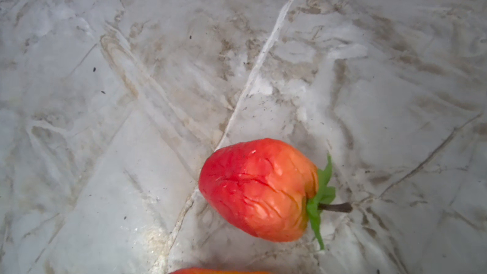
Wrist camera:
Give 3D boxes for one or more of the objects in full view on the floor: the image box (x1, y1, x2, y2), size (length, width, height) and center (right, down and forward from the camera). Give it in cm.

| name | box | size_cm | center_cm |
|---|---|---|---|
| red strawberry | [199, 139, 335, 249] | [7.3, 4.3, 4.7] | [0.9, 3.0, 11.7] |

